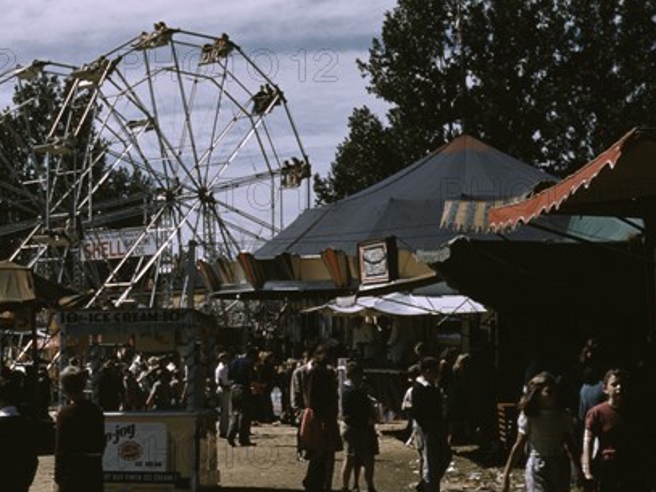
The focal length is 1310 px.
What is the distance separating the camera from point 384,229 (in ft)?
92.2

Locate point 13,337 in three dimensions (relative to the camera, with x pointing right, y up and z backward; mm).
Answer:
(-10878, -3183, -44990)

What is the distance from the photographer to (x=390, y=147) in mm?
50527

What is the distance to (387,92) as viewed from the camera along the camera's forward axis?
51.0 metres

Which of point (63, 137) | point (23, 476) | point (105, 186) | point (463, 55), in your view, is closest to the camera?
point (23, 476)

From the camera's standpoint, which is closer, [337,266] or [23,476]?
[23,476]

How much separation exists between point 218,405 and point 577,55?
27869 millimetres

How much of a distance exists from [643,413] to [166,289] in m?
29.6

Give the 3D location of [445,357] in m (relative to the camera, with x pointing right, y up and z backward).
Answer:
(2.07, -1.96, -23.16)

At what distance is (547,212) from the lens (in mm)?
12199

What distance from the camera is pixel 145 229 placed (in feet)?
136

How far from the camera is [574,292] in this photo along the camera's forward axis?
52.6ft

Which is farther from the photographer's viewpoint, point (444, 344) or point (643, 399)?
point (444, 344)

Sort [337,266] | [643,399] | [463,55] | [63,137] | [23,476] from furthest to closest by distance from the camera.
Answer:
[463,55], [63,137], [337,266], [643,399], [23,476]

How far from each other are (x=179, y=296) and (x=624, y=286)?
86.5 ft

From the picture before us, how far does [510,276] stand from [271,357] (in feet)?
45.8

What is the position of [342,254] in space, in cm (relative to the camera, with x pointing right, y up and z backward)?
(31, -18, -2860)

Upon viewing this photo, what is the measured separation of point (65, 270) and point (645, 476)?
127 feet

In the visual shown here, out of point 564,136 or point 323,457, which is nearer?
point 323,457

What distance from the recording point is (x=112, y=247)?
50177mm

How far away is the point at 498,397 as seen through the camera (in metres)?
18.6

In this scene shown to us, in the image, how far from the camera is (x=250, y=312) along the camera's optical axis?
4597 centimetres

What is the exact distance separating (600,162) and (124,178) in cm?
5977
